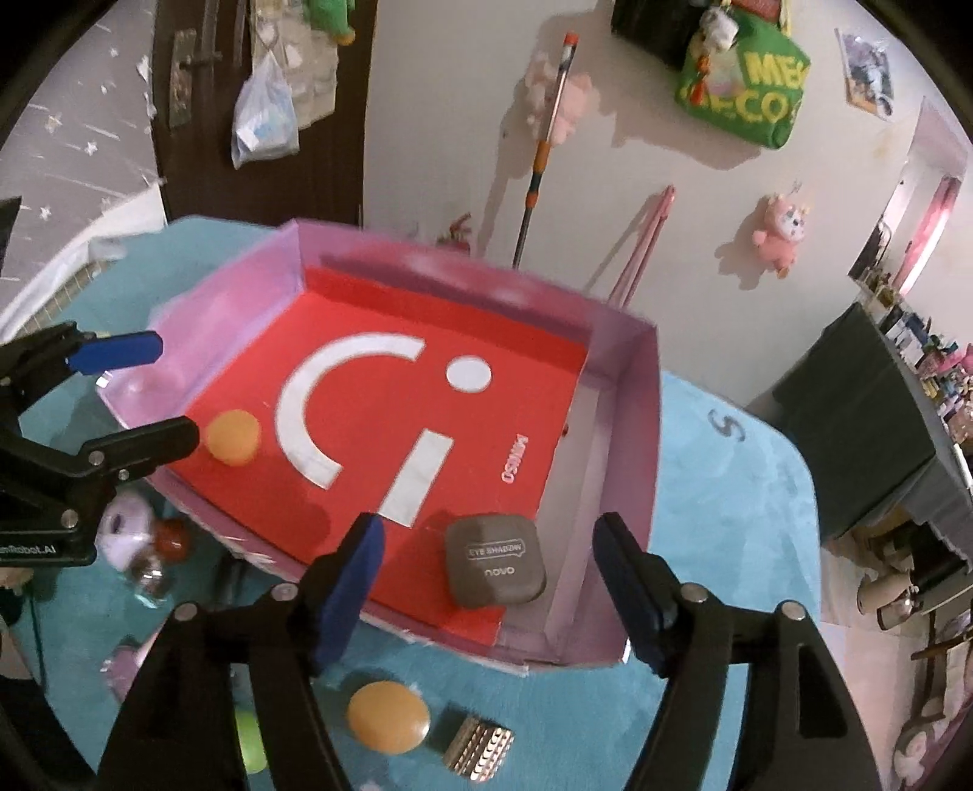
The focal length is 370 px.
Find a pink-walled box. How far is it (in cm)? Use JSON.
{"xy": [627, 462], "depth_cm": 20.5}
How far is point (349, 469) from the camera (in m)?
0.21
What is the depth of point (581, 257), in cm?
113.5
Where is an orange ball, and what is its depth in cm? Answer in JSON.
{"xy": [231, 436], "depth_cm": 18.8}
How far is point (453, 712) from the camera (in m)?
0.14
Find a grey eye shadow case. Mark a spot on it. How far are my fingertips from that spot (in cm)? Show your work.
Where the fingertips would meet: pixel (490, 525), depth: about 12.9 cm
Grey eye shadow case: pixel (494, 558), depth: about 17.4 cm
Forward = object depth - fingertip depth = 17.4 - 12.9 = 4.5 cm
Right of the fingertips: about 0.2 cm
Down from the fingertips: about 3.0 cm
Total distance = sqrt(forward^2 + right^2 + down^2) = sqrt(4.5^2 + 0.2^2 + 3.0^2) = 5.4 cm
